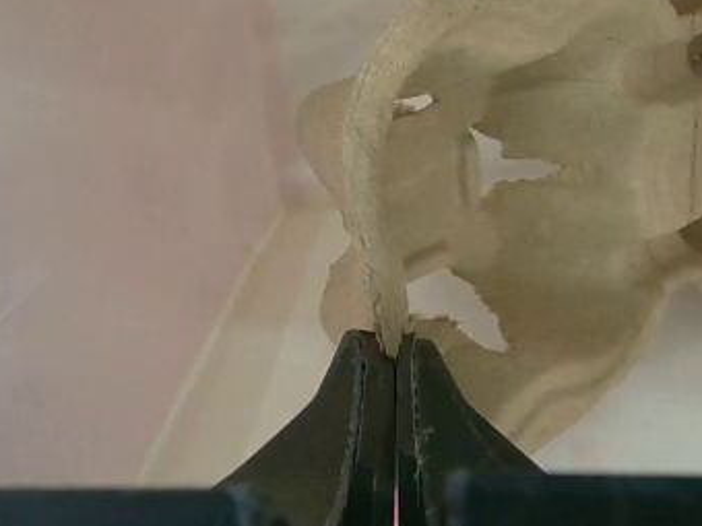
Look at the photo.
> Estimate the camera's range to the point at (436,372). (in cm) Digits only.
11.7
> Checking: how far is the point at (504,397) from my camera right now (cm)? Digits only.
16.7
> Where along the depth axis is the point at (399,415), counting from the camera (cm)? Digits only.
10.2
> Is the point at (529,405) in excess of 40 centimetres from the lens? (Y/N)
N
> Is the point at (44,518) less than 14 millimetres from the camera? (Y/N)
N
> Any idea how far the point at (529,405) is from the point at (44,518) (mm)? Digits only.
144
